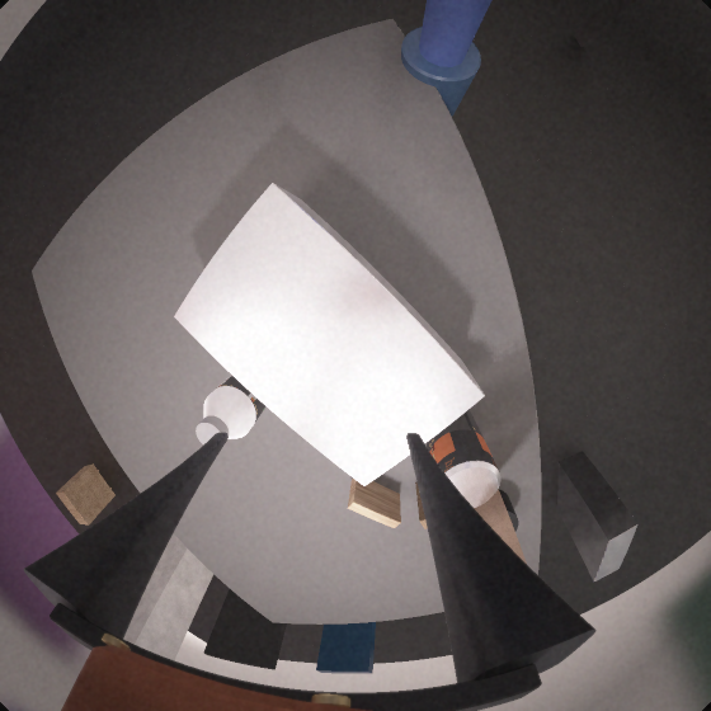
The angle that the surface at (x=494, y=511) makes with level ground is 90 deg.
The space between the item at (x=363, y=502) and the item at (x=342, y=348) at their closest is 6 centimeters.
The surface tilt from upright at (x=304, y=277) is 90 deg.
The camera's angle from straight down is 20 deg.
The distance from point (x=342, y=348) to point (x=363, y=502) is 23 centimeters.
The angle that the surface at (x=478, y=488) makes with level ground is 0 deg.
